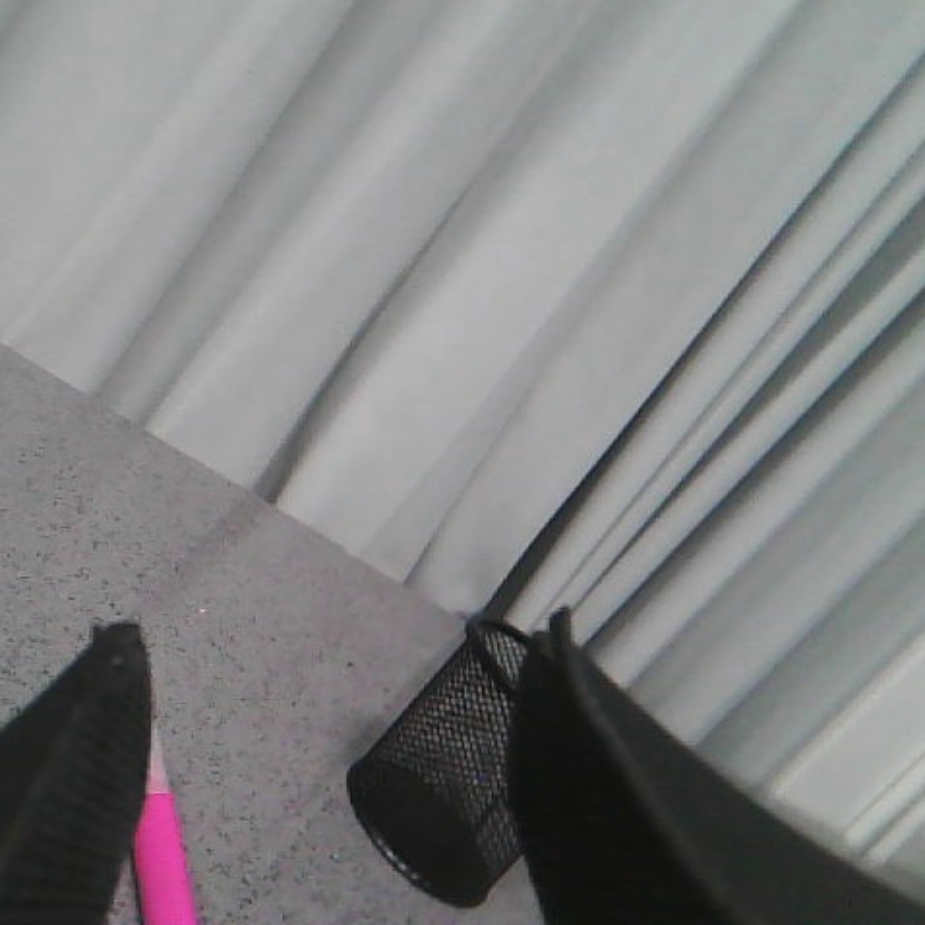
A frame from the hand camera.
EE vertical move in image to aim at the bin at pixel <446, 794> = Down
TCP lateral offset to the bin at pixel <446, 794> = Right 4.9 centimeters
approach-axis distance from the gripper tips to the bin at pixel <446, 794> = 23.9 centimeters
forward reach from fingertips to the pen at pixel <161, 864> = 14.4 centimeters
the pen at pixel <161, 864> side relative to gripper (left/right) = Left
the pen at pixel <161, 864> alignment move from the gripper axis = Left 5.6 centimeters, down 17.1 centimeters
